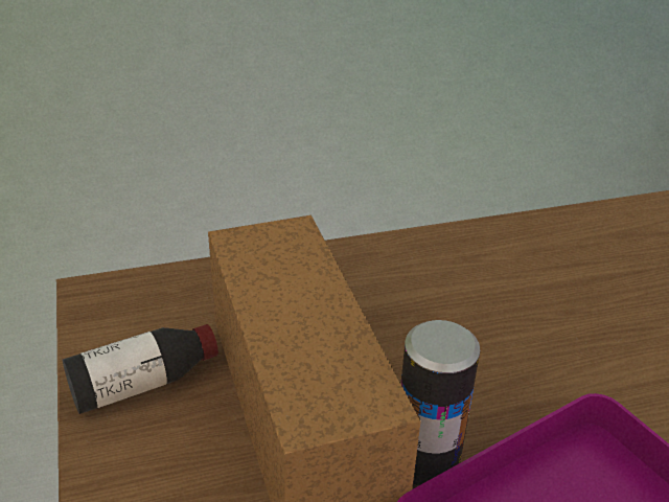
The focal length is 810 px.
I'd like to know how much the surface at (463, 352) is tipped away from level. 1 degree
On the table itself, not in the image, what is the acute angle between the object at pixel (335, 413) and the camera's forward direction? 19 degrees
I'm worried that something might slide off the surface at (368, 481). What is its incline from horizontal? 90 degrees
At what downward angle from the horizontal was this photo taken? 37 degrees
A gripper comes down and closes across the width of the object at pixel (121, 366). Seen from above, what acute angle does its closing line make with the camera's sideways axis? 61 degrees
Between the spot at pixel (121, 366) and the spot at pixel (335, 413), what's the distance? 21.6cm
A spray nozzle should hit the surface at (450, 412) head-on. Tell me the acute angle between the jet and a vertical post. 90 degrees
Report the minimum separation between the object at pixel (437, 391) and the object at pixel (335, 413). 0.7cm
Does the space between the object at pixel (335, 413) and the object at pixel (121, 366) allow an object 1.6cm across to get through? no
